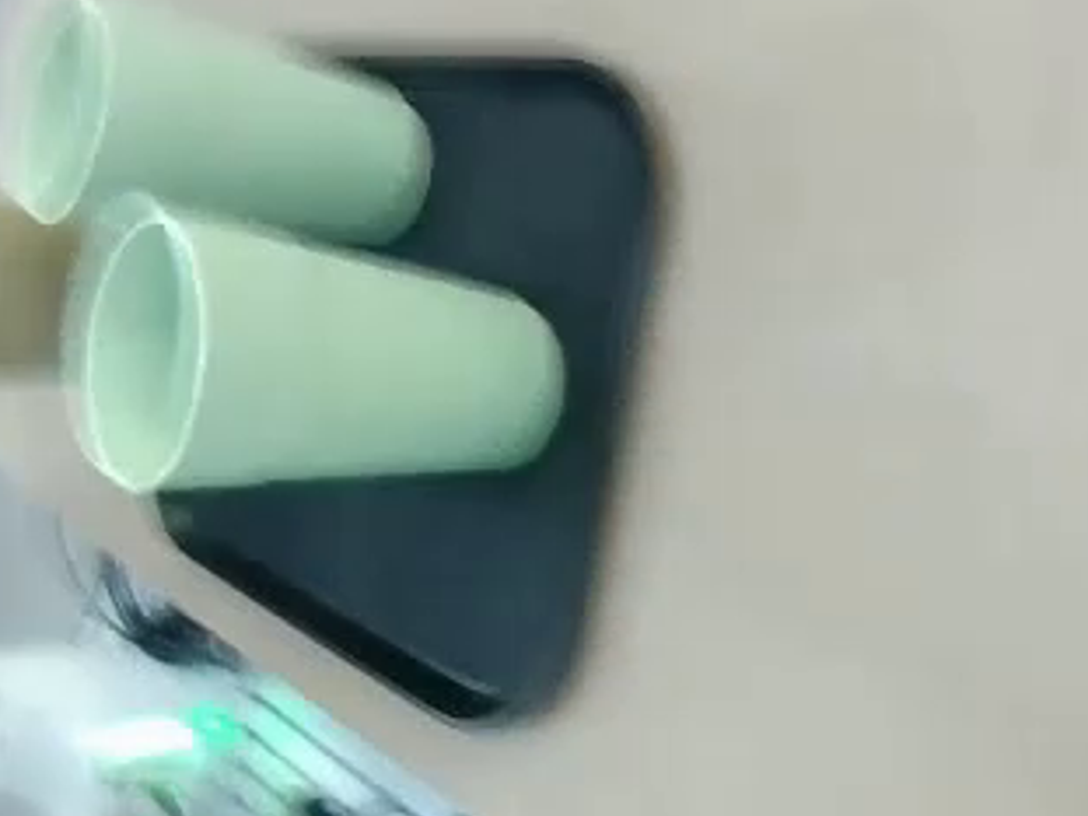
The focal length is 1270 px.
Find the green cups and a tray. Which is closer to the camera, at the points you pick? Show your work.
Green cups: at (323, 351), depth ≈ 38.7 cm
Tray: at (516, 576), depth ≈ 49.3 cm
Depths: 38.7 < 49.3
Closer: green cups
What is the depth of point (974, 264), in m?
0.355
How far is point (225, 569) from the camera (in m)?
0.628
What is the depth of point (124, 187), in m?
0.444
